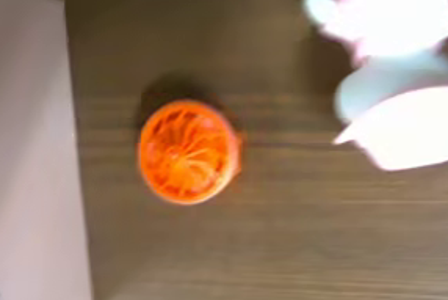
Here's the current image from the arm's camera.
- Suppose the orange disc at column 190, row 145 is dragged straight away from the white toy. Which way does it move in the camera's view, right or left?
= left
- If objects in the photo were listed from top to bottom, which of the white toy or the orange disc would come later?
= the orange disc
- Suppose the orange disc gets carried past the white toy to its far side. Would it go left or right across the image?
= right
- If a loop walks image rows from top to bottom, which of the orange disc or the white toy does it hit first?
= the white toy
